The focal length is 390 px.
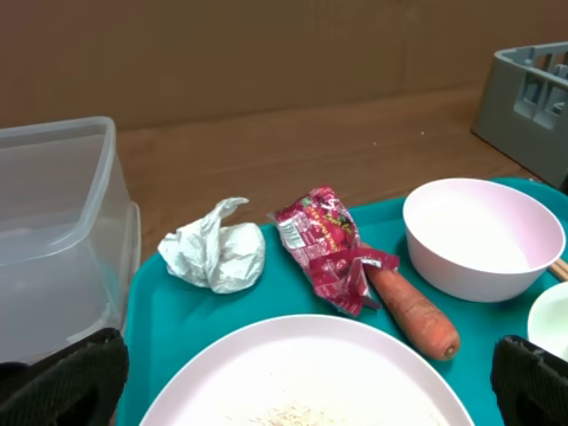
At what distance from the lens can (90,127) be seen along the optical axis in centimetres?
35.3

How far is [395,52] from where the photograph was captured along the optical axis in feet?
1.972

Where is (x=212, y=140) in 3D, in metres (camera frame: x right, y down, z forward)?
(-0.099, -0.102, 0.547)

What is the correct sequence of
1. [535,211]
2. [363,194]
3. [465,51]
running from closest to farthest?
[535,211]
[363,194]
[465,51]

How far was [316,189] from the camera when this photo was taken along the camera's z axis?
0.357 metres

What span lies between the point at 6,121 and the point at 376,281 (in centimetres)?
55.7

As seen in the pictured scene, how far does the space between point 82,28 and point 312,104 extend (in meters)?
0.333

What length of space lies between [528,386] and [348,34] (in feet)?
1.913

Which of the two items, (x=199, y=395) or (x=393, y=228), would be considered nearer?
(x=199, y=395)

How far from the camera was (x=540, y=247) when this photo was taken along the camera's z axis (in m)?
0.281

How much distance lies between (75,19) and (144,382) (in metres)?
0.466

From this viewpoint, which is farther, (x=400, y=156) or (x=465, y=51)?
(x=465, y=51)

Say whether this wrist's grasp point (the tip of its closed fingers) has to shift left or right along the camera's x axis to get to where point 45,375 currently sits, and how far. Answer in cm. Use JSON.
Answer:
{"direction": "left", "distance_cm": 4.8}

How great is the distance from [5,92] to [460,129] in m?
0.623

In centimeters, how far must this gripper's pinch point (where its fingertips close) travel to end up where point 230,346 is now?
17.0

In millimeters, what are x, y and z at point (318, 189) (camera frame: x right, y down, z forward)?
(33, -21, 357)

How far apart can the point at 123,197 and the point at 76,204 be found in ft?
0.243

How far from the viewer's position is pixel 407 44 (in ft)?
1.958

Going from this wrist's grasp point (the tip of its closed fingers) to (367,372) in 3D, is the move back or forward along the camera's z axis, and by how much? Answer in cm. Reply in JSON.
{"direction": "forward", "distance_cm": 14.2}

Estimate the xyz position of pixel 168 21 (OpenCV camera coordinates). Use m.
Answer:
(-0.152, -0.254, 0.521)

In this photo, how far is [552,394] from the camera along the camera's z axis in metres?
0.070

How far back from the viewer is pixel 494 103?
471 mm

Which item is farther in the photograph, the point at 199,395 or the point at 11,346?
the point at 11,346

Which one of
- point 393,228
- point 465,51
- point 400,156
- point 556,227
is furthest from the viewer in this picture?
point 465,51

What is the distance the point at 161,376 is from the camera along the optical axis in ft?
0.852

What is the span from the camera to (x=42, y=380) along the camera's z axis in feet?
0.230

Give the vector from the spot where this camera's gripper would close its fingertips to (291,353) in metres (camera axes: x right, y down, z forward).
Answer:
(0.000, 0.058, 0.157)
